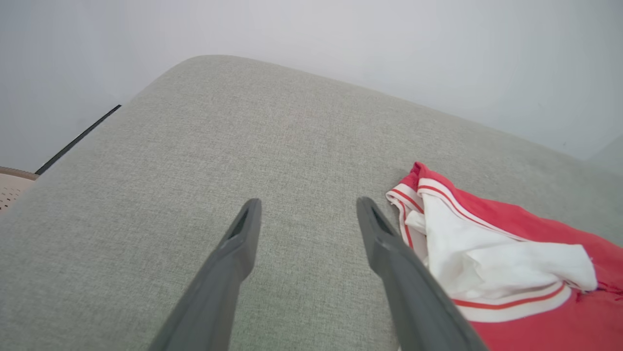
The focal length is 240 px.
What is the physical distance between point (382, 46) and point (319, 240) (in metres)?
0.463

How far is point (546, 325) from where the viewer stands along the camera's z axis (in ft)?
0.553

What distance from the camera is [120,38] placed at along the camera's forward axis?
22.41 inches

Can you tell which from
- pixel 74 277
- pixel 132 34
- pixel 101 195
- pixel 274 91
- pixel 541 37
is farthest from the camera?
pixel 132 34

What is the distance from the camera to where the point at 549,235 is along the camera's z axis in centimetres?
21.7

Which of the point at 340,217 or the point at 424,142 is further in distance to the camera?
the point at 424,142

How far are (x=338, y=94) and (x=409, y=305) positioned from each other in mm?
341

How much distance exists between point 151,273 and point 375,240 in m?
0.162

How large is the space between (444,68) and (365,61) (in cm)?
17.1

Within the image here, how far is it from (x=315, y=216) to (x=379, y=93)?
0.906 feet

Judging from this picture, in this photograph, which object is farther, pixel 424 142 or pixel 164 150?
pixel 424 142

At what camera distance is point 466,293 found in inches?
6.69

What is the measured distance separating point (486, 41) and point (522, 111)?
0.703ft

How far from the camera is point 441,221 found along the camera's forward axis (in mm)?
196

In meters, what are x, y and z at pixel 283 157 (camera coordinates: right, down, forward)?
(-0.026, -0.011, 0.249)

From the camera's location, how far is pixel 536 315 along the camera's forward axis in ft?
0.566

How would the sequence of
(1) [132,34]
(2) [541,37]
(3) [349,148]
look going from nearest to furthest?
(3) [349,148] < (2) [541,37] < (1) [132,34]

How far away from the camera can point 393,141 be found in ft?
0.984

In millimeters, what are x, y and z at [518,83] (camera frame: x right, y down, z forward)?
(469, -190, 510)

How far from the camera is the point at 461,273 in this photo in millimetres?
174

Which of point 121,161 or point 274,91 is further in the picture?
point 274,91

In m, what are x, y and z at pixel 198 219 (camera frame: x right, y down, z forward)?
(-0.088, 0.041, 0.191)

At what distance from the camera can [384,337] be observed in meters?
0.164
